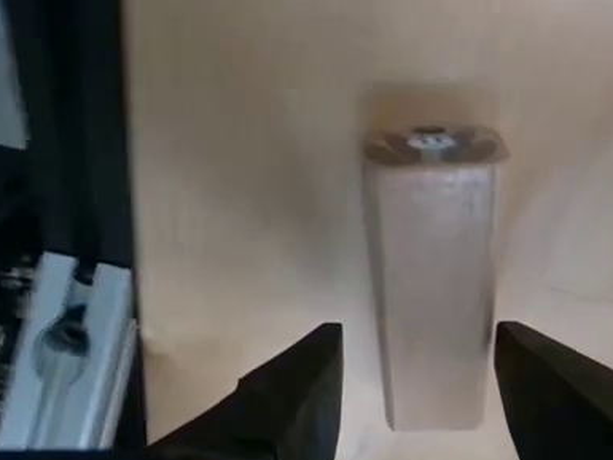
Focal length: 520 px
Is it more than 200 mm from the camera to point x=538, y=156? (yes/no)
No.
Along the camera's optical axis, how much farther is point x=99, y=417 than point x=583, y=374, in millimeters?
57 mm.
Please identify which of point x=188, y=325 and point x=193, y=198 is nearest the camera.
Point x=193, y=198.
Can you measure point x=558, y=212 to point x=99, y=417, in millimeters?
117 mm.
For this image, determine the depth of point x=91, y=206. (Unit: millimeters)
118 mm.
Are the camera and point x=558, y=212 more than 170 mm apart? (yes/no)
No.
